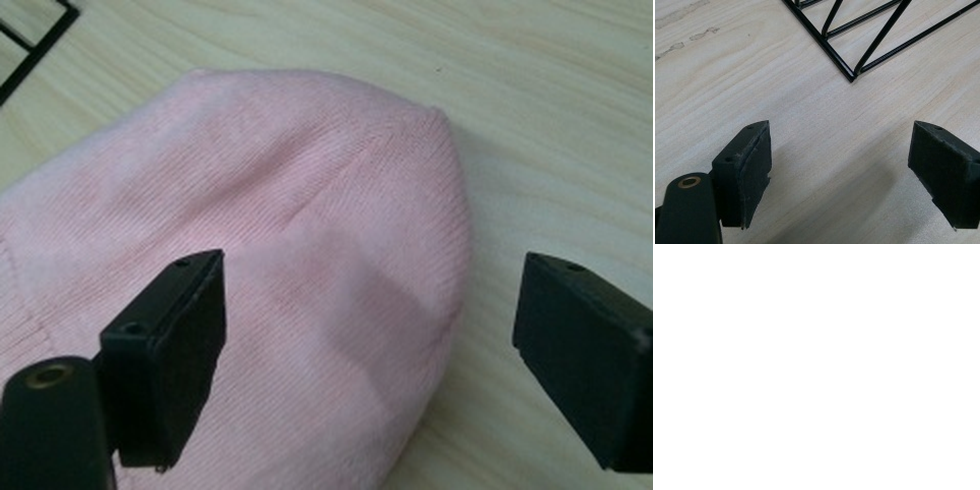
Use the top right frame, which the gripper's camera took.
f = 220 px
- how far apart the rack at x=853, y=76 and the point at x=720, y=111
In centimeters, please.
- Approximately 7.9 centimetres.
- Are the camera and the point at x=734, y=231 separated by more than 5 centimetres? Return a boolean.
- True
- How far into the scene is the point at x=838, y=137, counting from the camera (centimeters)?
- Approximately 12.1 centimetres.
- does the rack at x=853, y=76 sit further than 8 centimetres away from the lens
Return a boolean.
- True
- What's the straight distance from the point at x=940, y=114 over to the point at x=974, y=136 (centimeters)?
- Approximately 2.2 centimetres.
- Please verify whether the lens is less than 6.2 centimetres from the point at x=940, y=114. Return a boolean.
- False
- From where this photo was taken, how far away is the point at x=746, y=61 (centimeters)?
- Approximately 13.5 centimetres.
